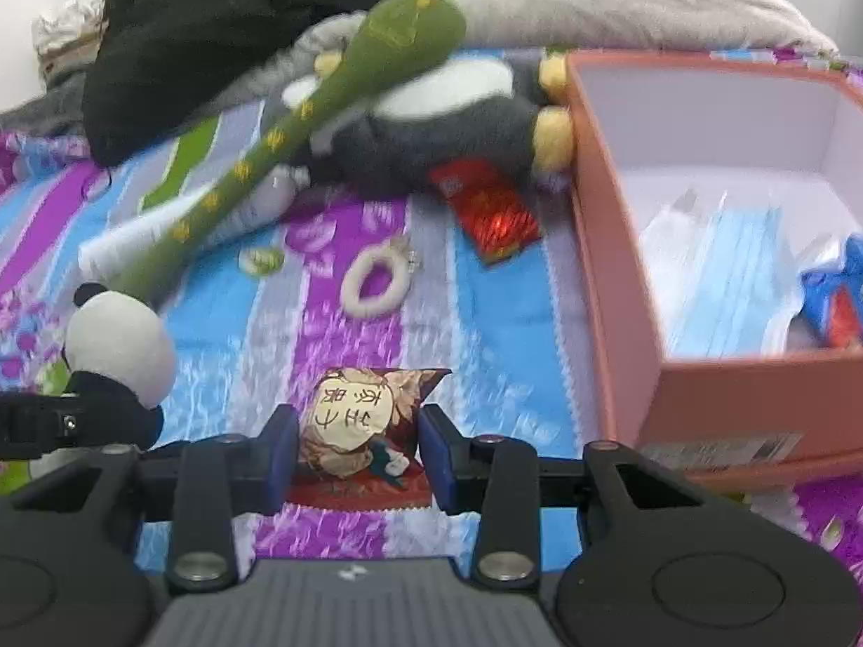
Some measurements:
Q1. Is the shiny red crinkly foil packet at (485, 201) narrow enough for fingers limited to a 10 cm opening?
A1. yes

Q2. Picture-wise, does getting the cloth at (189, 27) to the pink box at (664, 125) require moving it down or up?
A2. down

Q3. Using the cloth at (189, 27) as the origin, is the shiny red crinkly foil packet at (485, 201) up or down along the image's vertical axis?
A3. down

Q4. In the picture, is the pink box at (664, 125) further left or further right than the cloth at (189, 27)?
A4. right

Q5. To bring the cloth at (189, 27) to the shiny red crinkly foil packet at (485, 201), is the motion to the right or to the left in the image?
A5. right

